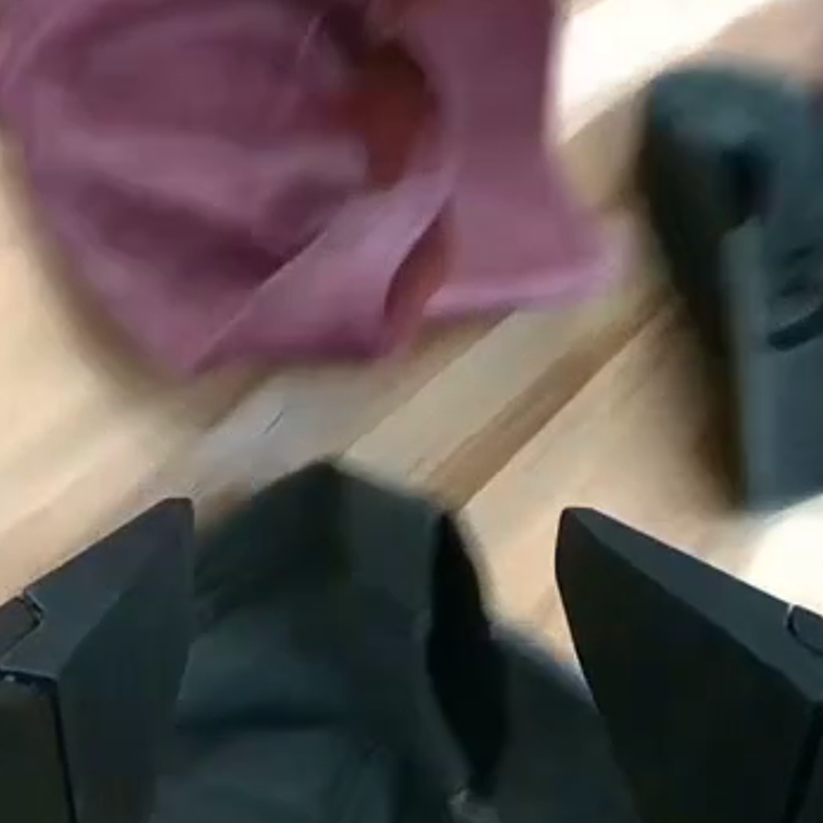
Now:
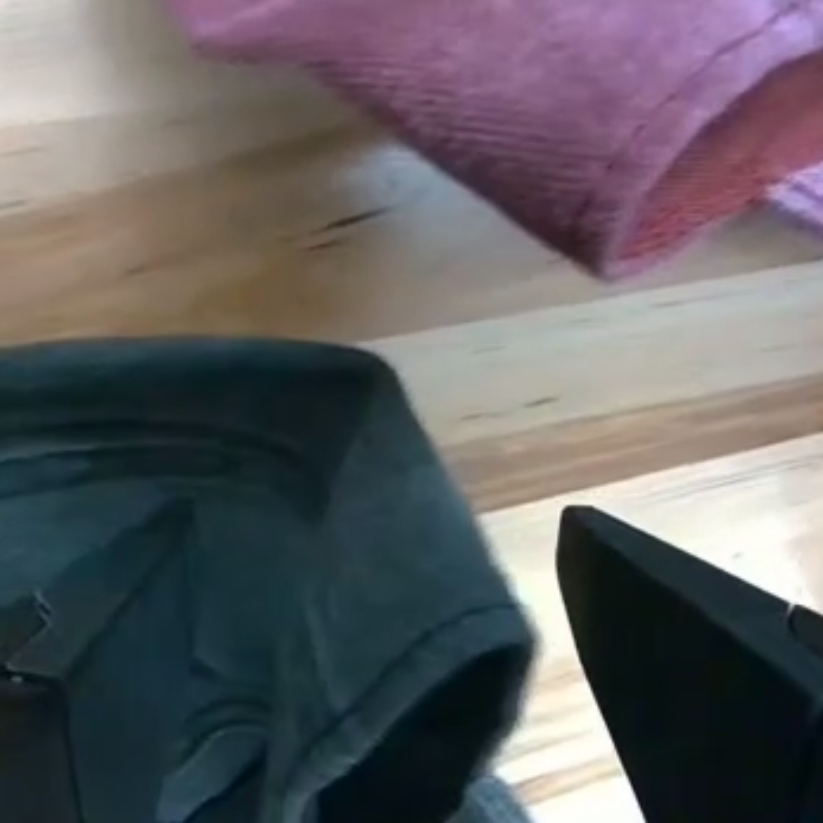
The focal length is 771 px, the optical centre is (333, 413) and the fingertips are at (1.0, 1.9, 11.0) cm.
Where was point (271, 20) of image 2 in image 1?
[218, 343]
